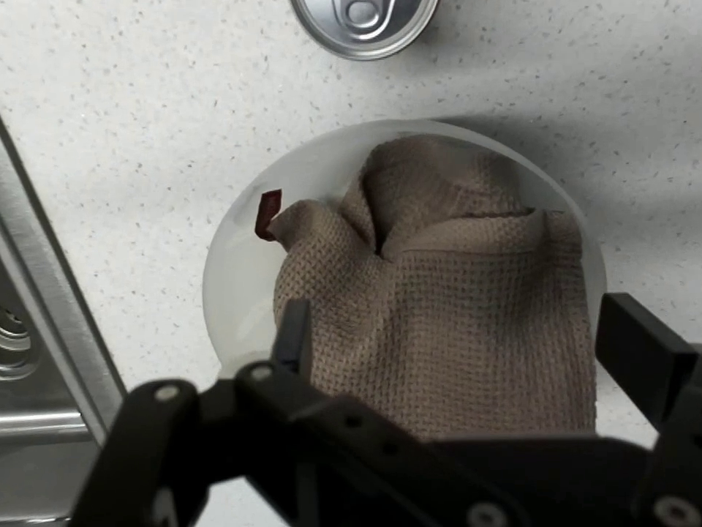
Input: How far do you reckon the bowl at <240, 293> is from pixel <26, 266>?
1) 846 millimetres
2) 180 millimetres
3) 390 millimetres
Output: 2
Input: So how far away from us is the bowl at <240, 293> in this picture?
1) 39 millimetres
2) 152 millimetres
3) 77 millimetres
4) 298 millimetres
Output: 4
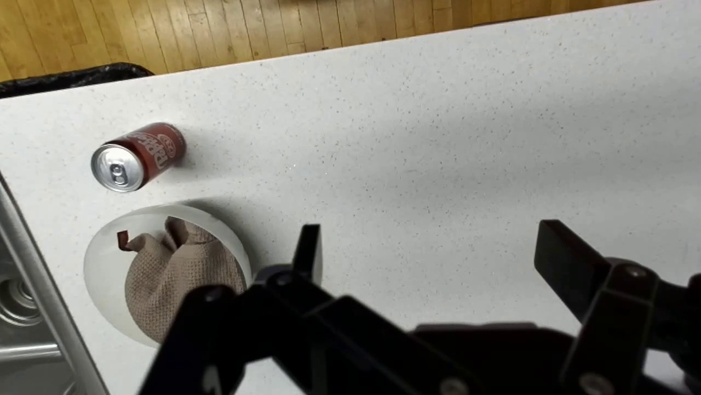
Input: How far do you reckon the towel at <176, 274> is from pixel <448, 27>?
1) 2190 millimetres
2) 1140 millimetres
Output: 2
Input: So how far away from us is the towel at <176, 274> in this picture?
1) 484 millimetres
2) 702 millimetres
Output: 1
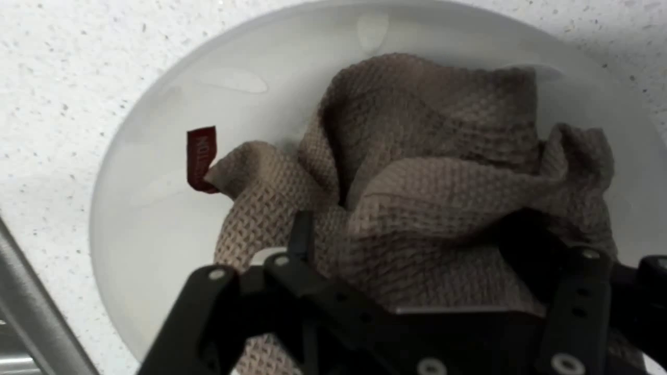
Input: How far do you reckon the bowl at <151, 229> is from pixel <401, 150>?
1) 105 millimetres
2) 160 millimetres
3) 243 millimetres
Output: 1
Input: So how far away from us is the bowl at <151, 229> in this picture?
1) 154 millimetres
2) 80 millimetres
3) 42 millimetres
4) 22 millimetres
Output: 1
